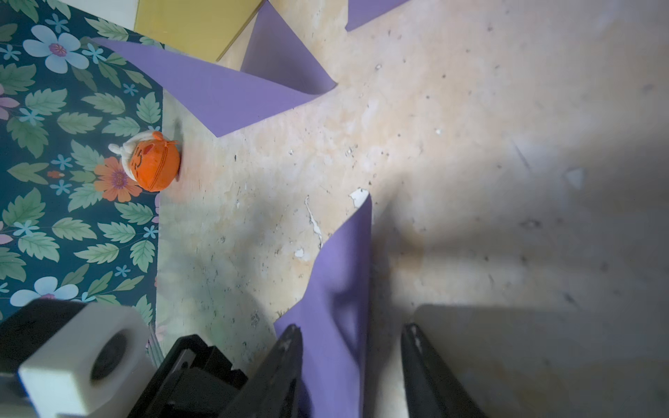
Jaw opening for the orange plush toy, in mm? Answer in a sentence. A gripper closing on the orange plush toy needs an opening of about 99 mm.
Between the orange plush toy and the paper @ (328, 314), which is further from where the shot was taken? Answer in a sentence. In terms of distance to the camera, between the paper @ (328, 314) and the orange plush toy the larger belongs to the orange plush toy.
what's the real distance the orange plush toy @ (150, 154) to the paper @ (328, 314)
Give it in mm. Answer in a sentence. The 3D distance between the orange plush toy @ (150, 154) and the paper @ (328, 314) comes to 424 mm.
